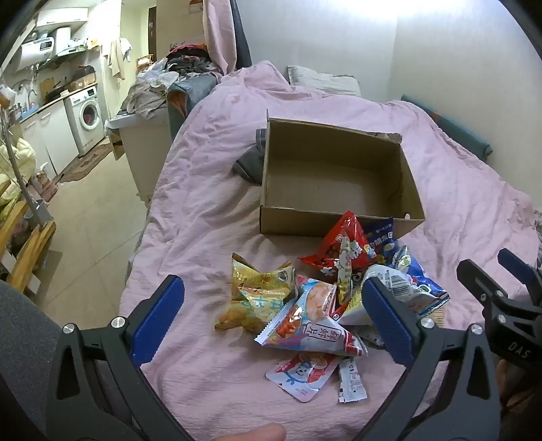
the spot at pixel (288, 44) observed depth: 126 centimetres
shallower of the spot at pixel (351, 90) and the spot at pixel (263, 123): the spot at pixel (263, 123)
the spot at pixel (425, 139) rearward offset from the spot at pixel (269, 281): 56 centimetres
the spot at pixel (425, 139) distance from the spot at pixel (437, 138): 14 centimetres
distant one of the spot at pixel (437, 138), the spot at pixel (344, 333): the spot at pixel (437, 138)
